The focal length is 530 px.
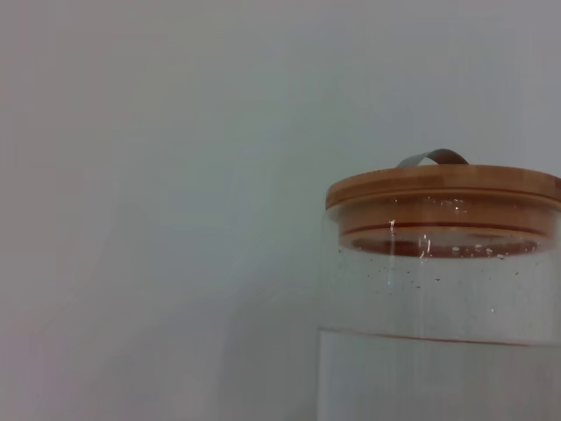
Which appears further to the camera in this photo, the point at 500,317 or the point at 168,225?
the point at 168,225

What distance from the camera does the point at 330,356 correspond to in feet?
1.07

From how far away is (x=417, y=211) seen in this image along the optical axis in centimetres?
28.5

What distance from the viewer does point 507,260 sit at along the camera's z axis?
292 millimetres

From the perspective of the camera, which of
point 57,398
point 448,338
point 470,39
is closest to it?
point 448,338

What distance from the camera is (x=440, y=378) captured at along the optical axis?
0.906 ft

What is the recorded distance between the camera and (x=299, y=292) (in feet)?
1.42

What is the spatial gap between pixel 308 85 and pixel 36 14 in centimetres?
23.2

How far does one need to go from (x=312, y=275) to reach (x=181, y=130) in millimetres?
162

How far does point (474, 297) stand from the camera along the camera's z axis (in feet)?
0.93

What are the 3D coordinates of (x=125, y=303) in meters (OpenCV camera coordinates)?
(-0.113, 0.068, 0.409)

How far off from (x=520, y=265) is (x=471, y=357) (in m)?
0.06

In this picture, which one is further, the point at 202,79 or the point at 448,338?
the point at 202,79

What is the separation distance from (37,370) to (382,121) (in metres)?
0.34

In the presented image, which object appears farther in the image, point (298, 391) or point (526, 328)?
point (298, 391)

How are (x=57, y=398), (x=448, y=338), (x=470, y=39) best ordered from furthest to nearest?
(x=470, y=39), (x=57, y=398), (x=448, y=338)

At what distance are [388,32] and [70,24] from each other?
0.906 ft

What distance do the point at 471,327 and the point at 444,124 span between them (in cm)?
25.0

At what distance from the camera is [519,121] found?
0.50m

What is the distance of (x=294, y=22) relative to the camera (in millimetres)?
478

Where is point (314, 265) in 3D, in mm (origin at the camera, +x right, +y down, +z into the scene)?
(33, 43, 440)

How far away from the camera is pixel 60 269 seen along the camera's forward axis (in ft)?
1.33

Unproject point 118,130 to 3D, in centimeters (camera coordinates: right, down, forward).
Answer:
(-12.6, -6.7, 43.3)
